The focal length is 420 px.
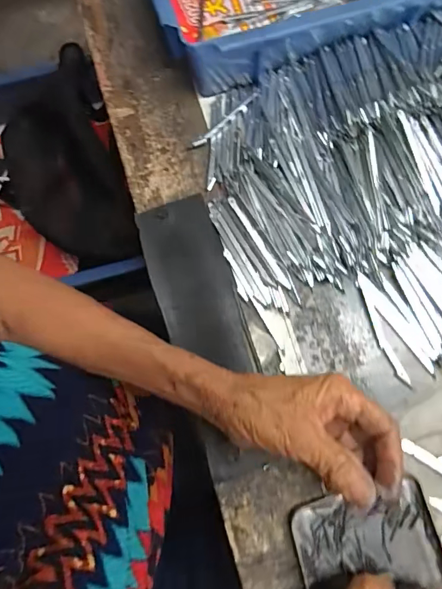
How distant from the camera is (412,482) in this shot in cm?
31.0

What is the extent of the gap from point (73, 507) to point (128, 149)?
0.276 metres

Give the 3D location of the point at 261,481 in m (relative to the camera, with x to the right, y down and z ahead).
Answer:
(0.032, 0.133, 0.326)

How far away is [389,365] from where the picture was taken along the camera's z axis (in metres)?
0.330

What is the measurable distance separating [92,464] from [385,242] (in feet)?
0.865

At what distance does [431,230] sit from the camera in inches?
12.48

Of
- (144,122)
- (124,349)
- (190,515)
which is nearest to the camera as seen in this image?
(124,349)

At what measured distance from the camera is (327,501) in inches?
12.50

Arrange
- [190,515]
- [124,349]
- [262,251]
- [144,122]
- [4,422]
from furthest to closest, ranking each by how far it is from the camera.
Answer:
[190,515]
[144,122]
[262,251]
[124,349]
[4,422]

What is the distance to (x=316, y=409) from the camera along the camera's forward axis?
0.261 metres

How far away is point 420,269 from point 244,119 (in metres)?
0.209

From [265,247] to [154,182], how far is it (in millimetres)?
119

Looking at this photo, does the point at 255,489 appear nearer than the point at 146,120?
Yes

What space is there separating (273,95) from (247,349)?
22.5 centimetres

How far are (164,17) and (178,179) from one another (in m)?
0.130

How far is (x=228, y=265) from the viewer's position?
34.6 cm

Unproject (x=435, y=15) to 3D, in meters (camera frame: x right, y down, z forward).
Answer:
(0.195, -0.254, 0.328)

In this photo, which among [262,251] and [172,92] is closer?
[262,251]

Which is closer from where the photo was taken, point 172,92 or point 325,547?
point 325,547

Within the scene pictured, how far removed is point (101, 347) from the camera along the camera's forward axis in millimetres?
307

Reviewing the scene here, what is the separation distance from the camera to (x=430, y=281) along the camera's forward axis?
323mm

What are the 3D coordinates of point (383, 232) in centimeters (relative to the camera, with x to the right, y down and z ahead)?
(12.9, -5.0, 31.5)

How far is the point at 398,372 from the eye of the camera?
0.324 metres
